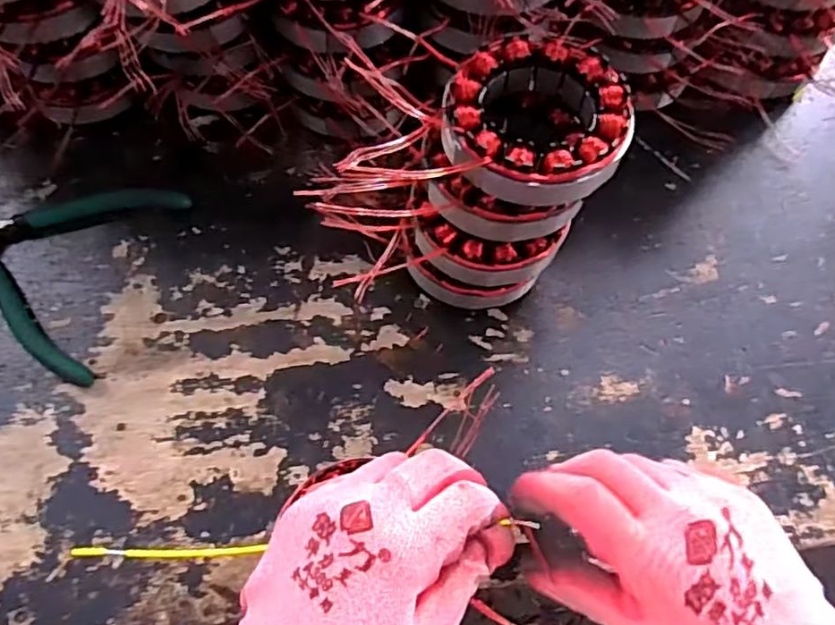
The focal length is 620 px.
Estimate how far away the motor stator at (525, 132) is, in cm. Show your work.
Endpoints: (441, 122), (634, 122)
Real size ≈ 9.3 cm
Apparent size = 634 - 441 = 193 px
Distance = focal length · real size / apparent size = 620 · 9.3 / 193 = 29.9 cm
